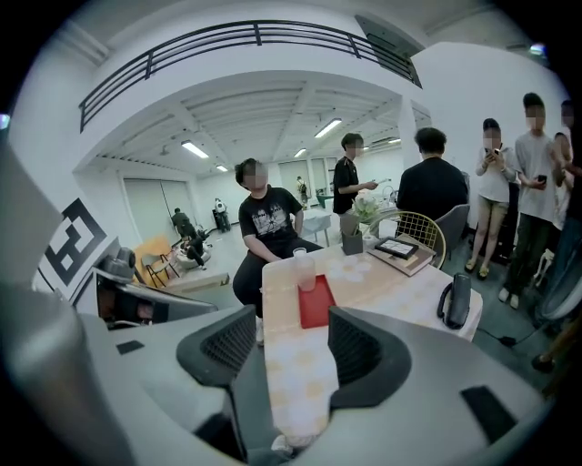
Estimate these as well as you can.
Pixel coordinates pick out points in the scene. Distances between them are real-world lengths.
**How far off is the spot at (x=316, y=149) from the spot at (x=260, y=136)?**
2.36 meters.

**Any cup in view? Answer yes or no.**
Yes.

**At which pixel can you see any tray, and how far away, in m?**
(x=317, y=304), 0.37 meters

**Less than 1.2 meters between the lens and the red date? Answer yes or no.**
Not found.

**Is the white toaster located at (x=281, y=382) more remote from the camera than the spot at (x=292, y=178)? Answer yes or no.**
No white toaster in view.

**Can you see the plant pot? Answer yes or no.**
Yes.

